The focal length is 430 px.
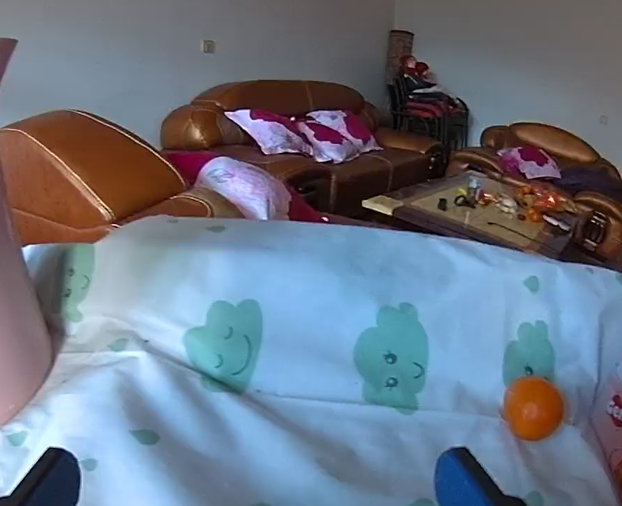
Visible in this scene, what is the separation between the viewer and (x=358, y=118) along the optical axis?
3278 mm

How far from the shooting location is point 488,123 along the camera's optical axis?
4.017m

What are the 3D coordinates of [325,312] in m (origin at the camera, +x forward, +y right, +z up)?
(0.245, 0.009, -0.034)

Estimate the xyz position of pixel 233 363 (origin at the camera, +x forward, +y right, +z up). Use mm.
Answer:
(231, -43, -61)

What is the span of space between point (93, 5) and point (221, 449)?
2.472 m

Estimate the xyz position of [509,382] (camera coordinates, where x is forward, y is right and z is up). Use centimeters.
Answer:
(23.5, 12.4, -7.3)

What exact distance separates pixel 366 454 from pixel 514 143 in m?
4.032

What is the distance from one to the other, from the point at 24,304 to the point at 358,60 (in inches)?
164.65

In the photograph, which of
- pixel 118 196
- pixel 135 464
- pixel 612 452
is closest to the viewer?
pixel 135 464

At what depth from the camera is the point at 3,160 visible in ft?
3.519

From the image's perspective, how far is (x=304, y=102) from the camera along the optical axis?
9.864 ft

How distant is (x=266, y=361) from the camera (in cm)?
23.3

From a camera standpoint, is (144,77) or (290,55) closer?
(144,77)

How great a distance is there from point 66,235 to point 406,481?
107.9 cm

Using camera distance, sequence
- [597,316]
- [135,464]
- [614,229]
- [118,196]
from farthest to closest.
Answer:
[614,229]
[118,196]
[597,316]
[135,464]

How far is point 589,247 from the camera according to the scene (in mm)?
2831

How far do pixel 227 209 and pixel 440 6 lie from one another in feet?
13.557

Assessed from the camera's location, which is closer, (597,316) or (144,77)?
(597,316)

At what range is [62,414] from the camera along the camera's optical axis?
0.183m

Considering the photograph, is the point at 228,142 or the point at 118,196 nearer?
the point at 118,196

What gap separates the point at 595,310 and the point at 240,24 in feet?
9.923

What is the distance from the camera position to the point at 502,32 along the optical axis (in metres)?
3.638

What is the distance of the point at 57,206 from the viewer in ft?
3.245
